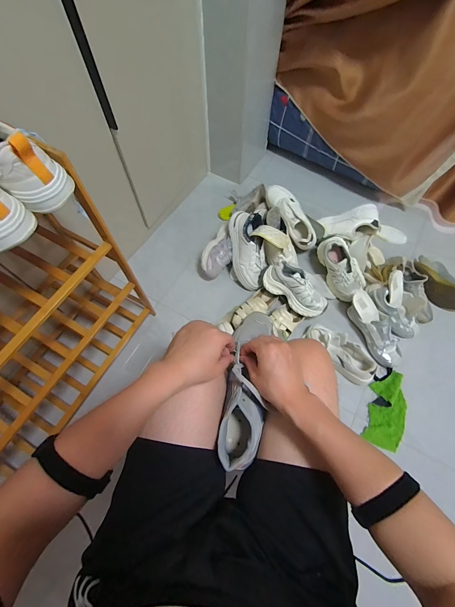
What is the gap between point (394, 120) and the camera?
0.96 m

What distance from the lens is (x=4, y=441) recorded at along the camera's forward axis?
0.66 meters

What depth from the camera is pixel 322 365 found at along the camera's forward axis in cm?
50.3

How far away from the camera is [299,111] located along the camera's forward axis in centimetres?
121.8

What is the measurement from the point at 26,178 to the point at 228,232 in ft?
2.46

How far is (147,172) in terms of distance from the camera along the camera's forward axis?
3.415 ft

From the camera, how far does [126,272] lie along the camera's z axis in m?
0.79

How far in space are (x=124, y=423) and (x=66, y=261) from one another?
0.70 m

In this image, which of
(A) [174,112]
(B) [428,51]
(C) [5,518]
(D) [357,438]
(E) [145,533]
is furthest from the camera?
(A) [174,112]

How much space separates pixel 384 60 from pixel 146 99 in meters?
0.77

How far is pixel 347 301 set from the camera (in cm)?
105.8

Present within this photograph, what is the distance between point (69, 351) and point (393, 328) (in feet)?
3.60

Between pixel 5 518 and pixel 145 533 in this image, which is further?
pixel 145 533

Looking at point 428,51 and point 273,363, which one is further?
point 428,51

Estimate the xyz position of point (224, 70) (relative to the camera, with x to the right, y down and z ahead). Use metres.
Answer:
(-0.010, -0.865, 1.023)

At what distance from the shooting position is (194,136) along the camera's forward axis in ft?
3.87

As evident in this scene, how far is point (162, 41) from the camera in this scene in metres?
0.84

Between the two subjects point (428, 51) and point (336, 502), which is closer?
point (336, 502)

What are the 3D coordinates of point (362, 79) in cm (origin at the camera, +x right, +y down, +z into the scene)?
(47.0, -77.9, 95.9)

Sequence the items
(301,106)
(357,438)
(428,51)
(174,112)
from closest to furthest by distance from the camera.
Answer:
(357,438) → (428,51) → (174,112) → (301,106)

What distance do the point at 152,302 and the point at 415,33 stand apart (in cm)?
116.3

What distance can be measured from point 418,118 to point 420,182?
32.4 cm

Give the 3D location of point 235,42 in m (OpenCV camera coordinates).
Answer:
(0.027, -0.879, 0.927)
